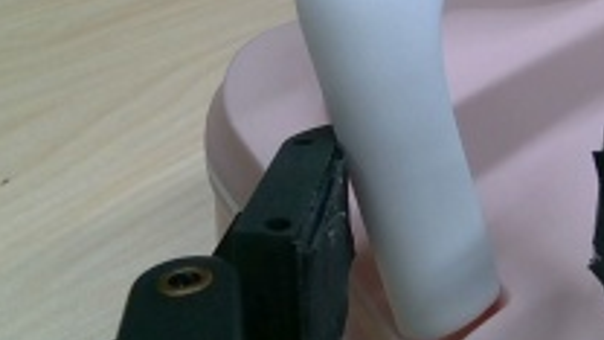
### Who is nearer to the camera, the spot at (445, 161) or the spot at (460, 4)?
spot at (445, 161)

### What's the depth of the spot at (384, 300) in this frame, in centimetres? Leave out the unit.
10.9

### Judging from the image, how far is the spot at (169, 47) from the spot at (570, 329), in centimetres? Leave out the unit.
27.6

